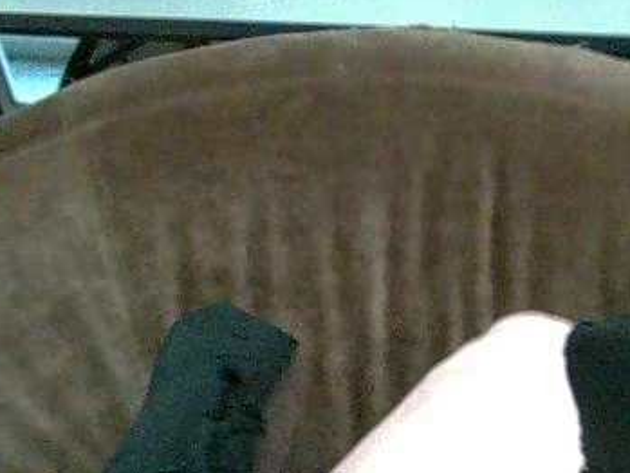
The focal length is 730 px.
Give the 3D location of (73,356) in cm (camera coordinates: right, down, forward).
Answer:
(-17.3, 8.7, 54.2)

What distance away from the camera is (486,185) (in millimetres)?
500

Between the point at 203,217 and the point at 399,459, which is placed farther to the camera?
the point at 203,217

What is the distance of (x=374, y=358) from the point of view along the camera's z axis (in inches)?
21.01

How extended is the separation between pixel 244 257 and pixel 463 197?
0.16 metres

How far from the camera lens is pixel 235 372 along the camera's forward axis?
76 millimetres

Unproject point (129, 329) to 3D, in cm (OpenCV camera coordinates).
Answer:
(-13.5, 6.9, 55.0)

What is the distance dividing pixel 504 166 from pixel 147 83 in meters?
0.28

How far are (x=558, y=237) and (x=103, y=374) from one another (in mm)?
340

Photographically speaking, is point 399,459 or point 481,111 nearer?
point 399,459

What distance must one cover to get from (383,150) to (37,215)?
9.81 inches

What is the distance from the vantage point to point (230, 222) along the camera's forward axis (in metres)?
0.54

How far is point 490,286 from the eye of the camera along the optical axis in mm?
501

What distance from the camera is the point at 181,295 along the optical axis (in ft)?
1.80

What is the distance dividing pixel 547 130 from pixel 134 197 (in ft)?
0.97

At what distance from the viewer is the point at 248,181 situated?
54.0 cm

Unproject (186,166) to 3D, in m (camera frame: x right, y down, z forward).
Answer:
(-0.092, -0.050, 0.547)

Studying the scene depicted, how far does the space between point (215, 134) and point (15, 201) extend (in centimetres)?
14.7

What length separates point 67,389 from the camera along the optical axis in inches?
21.35

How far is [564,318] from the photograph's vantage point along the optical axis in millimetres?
480
